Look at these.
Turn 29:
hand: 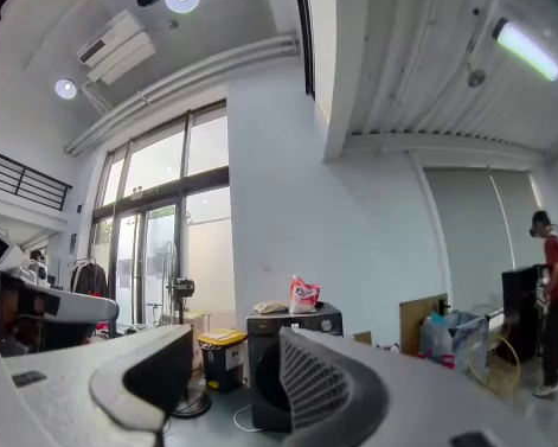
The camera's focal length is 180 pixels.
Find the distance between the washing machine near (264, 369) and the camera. The distance from the camera to the washing machine near (264, 369) is 0.92 meters.
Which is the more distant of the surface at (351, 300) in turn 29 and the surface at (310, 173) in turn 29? Comparing the surface at (351, 300) in turn 29 with the surface at (310, 173) in turn 29, the object at greater depth is the surface at (310, 173) in turn 29.
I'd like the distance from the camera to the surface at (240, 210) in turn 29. Relative to the camera, the surface at (240, 210) in turn 29 sits at a depth of 2.06 meters.
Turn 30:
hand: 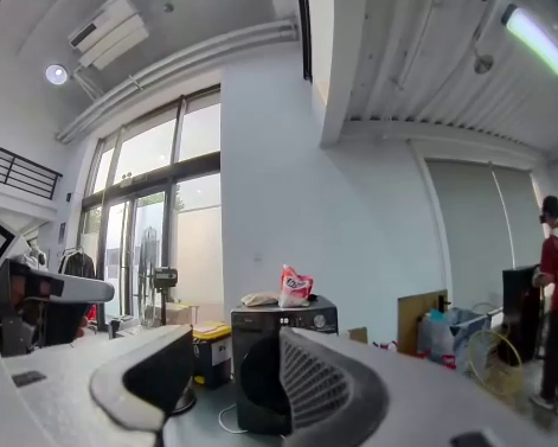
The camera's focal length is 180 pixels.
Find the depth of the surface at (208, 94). The surface at (208, 94) sits 2.87 meters from the camera.
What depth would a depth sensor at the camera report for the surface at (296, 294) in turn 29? The surface at (296, 294) in turn 29 appears at a camera distance of 1.17 meters.
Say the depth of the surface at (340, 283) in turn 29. Along the camera's viewing axis, the surface at (340, 283) in turn 29 is 1.78 meters out.
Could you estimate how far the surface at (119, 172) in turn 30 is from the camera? The surface at (119, 172) in turn 30 lies at roughly 2.60 meters from the camera.
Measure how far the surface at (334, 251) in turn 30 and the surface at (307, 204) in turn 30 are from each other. The 3D distance between the surface at (334, 251) in turn 30 and the surface at (307, 204) in turn 30 comes to 0.53 meters.
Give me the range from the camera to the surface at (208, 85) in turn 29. Relative to the camera, the surface at (208, 85) in turn 29 sits at a depth of 2.86 meters.
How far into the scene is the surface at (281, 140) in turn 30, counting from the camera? Relative to the camera, the surface at (281, 140) in turn 30 sits at a depth of 2.06 meters.
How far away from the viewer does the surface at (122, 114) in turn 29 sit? The camera sees the surface at (122, 114) in turn 29 at a depth of 2.68 meters.
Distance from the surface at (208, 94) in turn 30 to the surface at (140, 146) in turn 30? The straight-line distance between the surface at (140, 146) in turn 30 and the surface at (208, 94) in turn 30 is 1.65 meters.
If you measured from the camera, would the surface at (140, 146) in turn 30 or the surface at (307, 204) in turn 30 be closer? Between the surface at (307, 204) in turn 30 and the surface at (140, 146) in turn 30, the nearer to the camera turns out to be the surface at (307, 204) in turn 30.
